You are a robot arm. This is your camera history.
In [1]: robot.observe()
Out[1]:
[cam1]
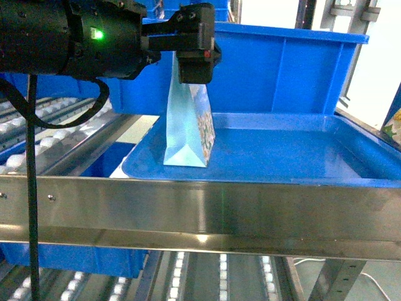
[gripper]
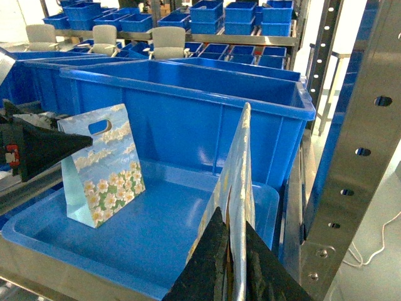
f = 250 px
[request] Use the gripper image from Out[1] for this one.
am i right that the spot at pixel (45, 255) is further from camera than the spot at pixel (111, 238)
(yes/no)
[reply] no
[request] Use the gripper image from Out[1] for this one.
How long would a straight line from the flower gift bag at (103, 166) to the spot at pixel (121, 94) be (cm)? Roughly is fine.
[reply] about 16 cm
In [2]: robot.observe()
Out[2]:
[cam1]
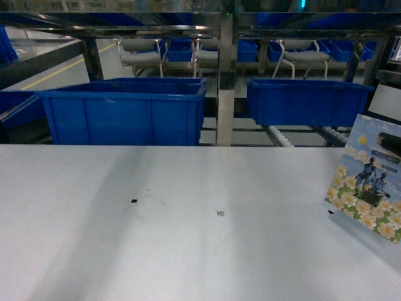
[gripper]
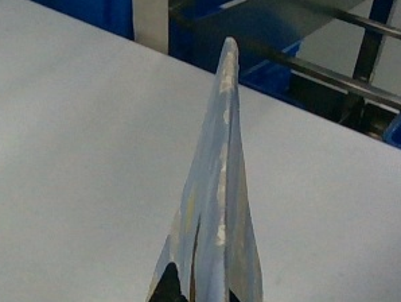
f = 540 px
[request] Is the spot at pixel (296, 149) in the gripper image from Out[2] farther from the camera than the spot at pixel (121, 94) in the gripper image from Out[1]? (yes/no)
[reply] no
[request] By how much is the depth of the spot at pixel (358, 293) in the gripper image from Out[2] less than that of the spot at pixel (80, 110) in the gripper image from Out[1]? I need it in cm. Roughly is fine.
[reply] 21 cm
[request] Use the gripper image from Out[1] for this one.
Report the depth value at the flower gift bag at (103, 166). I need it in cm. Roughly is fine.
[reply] about 36 cm
